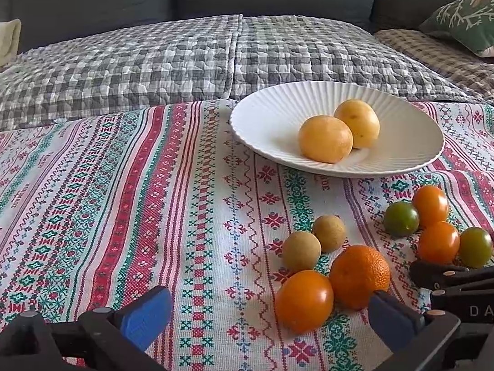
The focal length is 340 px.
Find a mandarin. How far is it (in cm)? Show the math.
Location: (360, 283)
Endpoints: (335, 295), (382, 256)
Apparent size = √((382 - 335)² + (295 - 256)²) = 61 px
True size ≈ 3.6 cm
Distance = focal length × true size / apparent size = 340 × 3.6 / 61 = 20.1 cm
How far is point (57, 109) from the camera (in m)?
0.41
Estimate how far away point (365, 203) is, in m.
0.28
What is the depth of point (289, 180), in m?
0.29
